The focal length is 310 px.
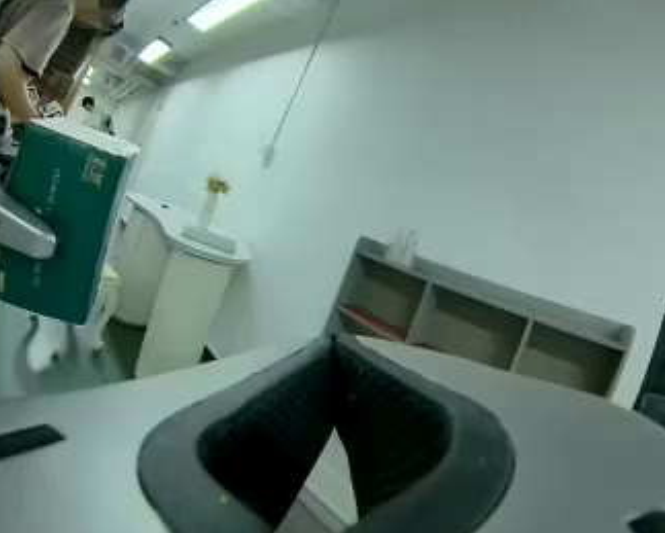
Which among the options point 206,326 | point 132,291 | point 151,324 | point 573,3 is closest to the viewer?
point 573,3

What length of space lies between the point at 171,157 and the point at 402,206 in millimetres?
3054

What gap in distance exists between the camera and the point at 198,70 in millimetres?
3375

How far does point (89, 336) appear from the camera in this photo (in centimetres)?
152.2

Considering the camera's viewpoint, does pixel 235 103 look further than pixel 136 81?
No

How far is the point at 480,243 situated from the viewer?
40.46 inches

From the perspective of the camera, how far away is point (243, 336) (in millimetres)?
1771

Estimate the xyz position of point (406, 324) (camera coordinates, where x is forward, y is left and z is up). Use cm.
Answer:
(115.7, -27.1, -21.8)

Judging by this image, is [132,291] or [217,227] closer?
[132,291]

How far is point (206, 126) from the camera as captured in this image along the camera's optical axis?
2713mm

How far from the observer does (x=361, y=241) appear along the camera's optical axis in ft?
3.870

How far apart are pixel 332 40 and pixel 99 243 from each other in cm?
213.9

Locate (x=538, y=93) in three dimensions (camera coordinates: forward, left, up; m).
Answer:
(0.907, -0.784, 0.609)

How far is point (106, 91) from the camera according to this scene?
4199 millimetres

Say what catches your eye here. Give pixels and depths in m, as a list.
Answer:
- shelf (495, 322): 0.963 m

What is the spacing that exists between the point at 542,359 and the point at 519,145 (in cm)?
72.6

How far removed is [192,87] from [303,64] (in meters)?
2.346

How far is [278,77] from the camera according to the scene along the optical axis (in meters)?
2.053
